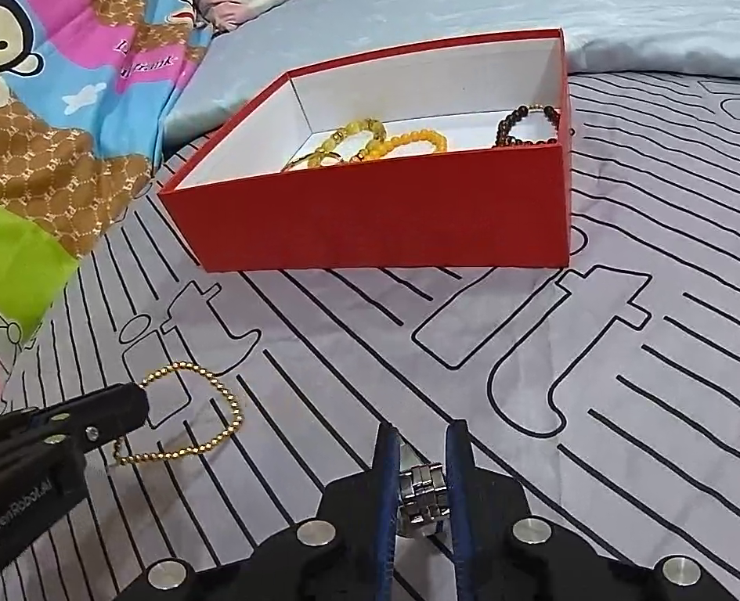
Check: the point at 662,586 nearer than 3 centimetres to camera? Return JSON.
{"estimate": false}
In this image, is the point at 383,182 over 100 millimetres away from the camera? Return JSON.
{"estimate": true}
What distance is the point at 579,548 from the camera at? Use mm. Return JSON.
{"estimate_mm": 64}
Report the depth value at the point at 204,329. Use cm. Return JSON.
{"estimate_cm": 27}
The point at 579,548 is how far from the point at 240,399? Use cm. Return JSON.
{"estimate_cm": 19}
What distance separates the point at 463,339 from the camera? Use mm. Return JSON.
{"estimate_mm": 209}
